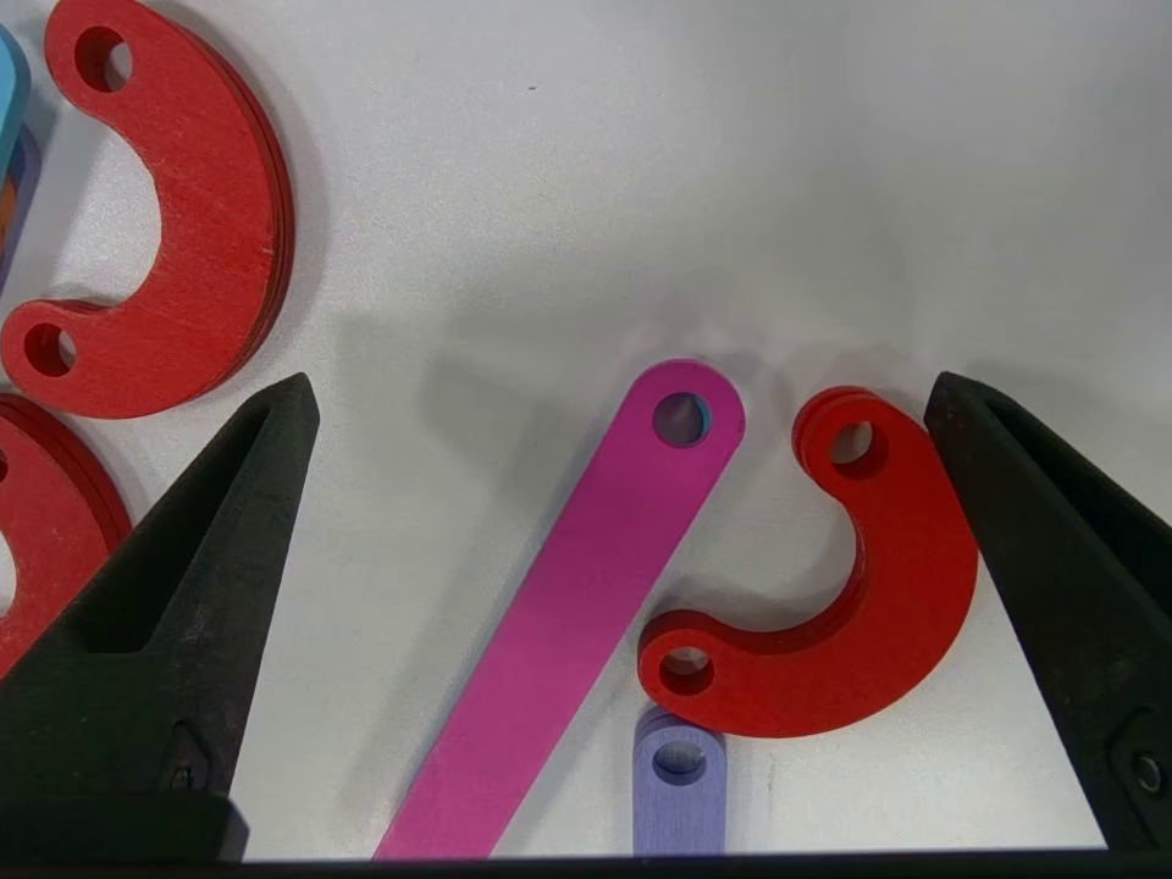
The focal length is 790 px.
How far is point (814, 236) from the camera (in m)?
0.131
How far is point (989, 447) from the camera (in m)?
0.103
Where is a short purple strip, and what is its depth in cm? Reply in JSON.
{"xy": [679, 780], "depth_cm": 15.3}
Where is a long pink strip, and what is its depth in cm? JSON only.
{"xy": [576, 612], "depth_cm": 13.9}
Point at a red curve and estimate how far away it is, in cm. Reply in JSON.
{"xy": [869, 612], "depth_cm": 13.9}
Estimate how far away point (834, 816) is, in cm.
15.7
